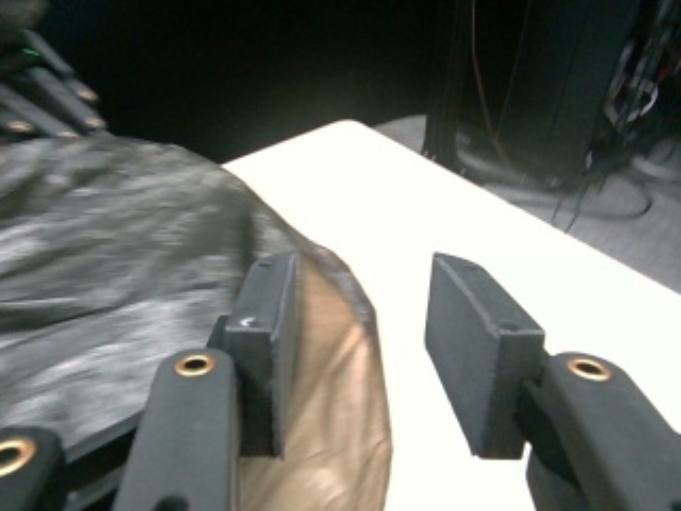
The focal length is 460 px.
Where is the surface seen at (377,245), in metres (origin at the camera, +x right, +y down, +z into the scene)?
(0.037, -0.010, 0.466)

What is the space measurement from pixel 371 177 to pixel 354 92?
104.8 centimetres

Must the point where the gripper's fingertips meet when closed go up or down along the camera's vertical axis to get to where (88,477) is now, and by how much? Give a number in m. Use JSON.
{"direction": "down", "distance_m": 0.023}

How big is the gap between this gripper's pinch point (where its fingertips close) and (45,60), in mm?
261

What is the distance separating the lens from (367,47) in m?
1.46

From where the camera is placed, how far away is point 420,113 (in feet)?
5.81

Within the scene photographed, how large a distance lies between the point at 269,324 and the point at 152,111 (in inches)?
47.84

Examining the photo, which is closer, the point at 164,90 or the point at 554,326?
the point at 554,326

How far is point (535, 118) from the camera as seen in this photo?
5.093ft

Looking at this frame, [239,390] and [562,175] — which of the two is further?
[562,175]

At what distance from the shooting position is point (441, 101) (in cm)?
157.7

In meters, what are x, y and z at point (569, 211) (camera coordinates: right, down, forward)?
(0.778, -0.149, 1.616)

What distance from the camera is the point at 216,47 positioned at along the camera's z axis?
1.15 meters

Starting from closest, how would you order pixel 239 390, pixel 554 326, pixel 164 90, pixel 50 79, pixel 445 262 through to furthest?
pixel 239 390, pixel 445 262, pixel 50 79, pixel 554 326, pixel 164 90

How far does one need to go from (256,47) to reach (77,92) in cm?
105.8

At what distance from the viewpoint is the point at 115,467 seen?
0.06 metres

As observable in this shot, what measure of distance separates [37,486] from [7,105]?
256 millimetres

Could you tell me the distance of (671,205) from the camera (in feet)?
5.37

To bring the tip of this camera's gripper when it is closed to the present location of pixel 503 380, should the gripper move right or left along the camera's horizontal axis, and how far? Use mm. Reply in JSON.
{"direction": "right", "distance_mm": 22}

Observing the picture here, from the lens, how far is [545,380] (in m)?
0.07

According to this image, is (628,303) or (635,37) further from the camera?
(635,37)

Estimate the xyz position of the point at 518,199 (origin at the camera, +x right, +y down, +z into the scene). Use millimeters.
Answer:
(627, -200, 1670)

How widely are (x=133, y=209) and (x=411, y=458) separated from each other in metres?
0.24

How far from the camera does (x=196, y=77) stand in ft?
3.80

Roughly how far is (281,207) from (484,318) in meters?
0.46

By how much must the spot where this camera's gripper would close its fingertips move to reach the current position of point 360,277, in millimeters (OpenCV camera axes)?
(15, 14, 320)

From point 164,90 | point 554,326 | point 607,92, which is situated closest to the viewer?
point 554,326
